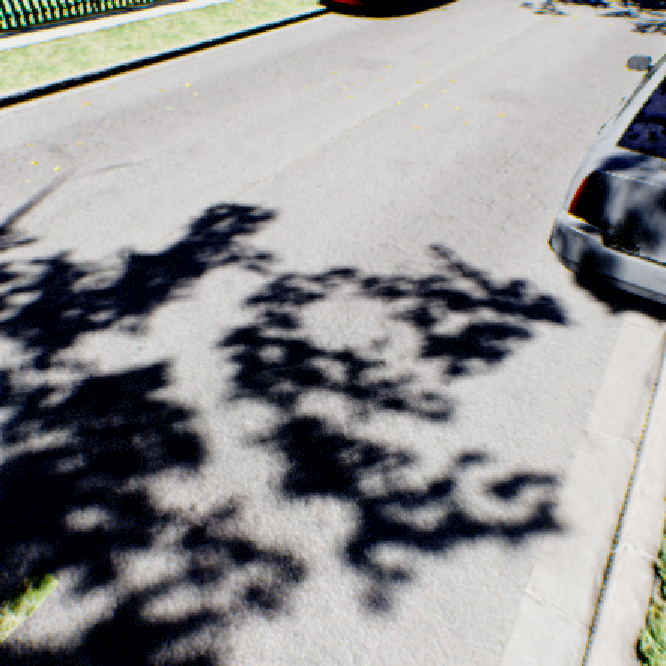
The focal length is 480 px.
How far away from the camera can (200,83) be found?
8128mm

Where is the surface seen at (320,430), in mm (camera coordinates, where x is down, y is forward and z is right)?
(655, 3173, -80)

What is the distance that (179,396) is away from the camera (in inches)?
132

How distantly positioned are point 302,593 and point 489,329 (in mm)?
2499

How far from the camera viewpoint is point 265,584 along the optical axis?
2.46m

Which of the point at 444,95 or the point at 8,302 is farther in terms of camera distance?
the point at 444,95

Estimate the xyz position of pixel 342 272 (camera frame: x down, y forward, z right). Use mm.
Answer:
(-543, 4444, 83)

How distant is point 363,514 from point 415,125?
6.01 meters

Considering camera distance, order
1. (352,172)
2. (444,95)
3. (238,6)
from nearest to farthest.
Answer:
(352,172)
(444,95)
(238,6)

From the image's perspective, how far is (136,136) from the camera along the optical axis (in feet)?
21.4

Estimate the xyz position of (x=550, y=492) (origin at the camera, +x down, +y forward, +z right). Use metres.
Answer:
(0.98, 2.90, 1.34)

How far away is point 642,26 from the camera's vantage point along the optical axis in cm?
1231

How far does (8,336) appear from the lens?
3.72 metres

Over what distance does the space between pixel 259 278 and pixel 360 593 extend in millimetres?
2760

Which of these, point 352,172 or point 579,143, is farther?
point 579,143

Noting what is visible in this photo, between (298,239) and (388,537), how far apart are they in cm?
307

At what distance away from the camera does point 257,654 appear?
2.23 metres

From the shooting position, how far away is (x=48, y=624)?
2.30 meters

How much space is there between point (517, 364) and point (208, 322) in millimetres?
2462

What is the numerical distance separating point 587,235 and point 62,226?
15.8 ft

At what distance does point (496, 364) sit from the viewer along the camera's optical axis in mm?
3666

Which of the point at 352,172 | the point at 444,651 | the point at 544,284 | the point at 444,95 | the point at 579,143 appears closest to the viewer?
the point at 444,651

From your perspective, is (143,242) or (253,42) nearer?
(143,242)
